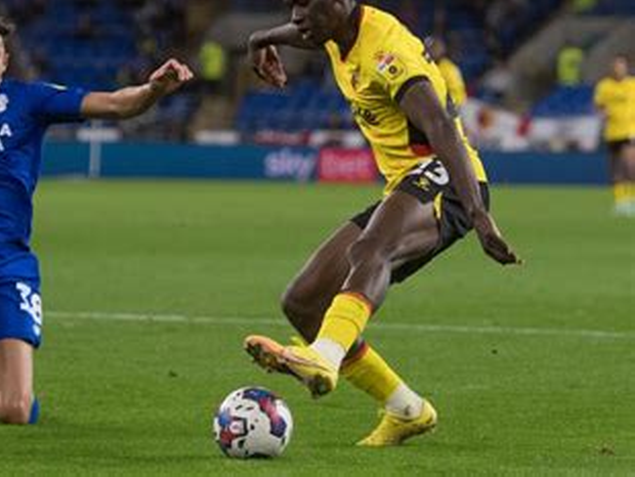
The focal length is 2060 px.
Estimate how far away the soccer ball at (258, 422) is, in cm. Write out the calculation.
Endpoints: (212, 422), (293, 422)
Physical size ≈ 33.2 cm
Size in pixels = 293 - 212 = 81 px
Depth = focal length · physical size / size in pixels = 2060 · 33.2 / 81 = 844.3 cm
